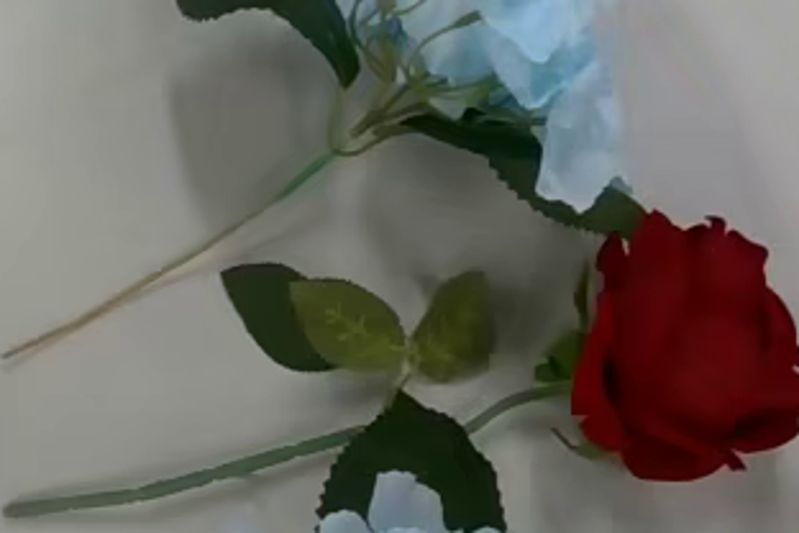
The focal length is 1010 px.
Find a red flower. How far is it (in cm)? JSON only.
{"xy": [690, 347], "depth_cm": 31.6}
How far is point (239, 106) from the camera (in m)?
0.46
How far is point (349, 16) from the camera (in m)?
0.42
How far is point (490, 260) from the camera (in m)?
0.41
